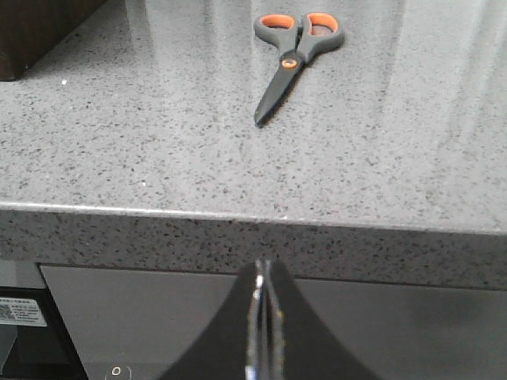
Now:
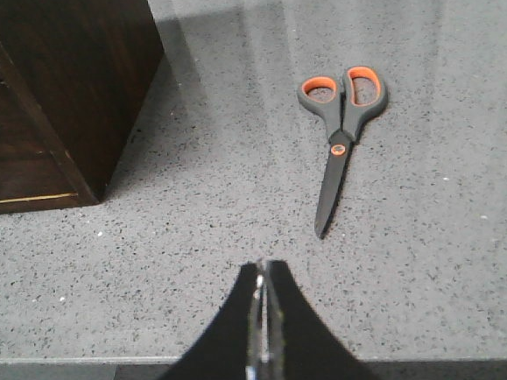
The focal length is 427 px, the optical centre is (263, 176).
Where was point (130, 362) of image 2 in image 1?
[10, 206]
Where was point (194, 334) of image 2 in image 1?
[96, 189]
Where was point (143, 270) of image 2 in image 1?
[48, 134]
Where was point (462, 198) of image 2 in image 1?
[408, 111]
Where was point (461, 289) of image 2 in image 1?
[400, 174]
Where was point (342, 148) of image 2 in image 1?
[293, 62]
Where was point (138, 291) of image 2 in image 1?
[38, 149]
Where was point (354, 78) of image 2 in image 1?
[313, 21]
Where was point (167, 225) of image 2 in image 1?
[88, 103]
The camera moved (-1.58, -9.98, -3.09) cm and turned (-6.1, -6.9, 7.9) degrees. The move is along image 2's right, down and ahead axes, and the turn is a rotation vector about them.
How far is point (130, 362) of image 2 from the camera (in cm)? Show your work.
In image 1: (10, 206)
Lens distortion: small
With the camera's turn undone = (10, 206) rotated by (6.1, 6.9, -7.9) degrees = (79, 189)
Parallax in y = 189 - 362 = -173 px
Pixels from centre = 189 - 176 = 13 px
Depth = (focal length * move down - pixels from centre * move ahead) / parallax = (427 * (-9.98) - 13 * (-3.09)) / (-173) = (-4261.46 - (-40.17)) / (-173) = -4221.29 / (-173) = 24.4 cm
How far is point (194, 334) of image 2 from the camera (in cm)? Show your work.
In image 1: (96, 189)
Lens distortion: small
With the camera's turn undone = (96, 189) rotated by (6.1, 6.9, -7.9) degrees = (153, 162)
Parallax in y = 162 - 334 = -172 px
Pixels from centre = 162 - 176 = -14 px
Depth = (focal length * move down - pixels from centre * move ahead) / parallax = (427 * (-9.98) - (-14) * (-3.09)) / (-172) = (-4261.46 - 43.26) / (-172) = -4304.72 / (-172) = 25.0 cm
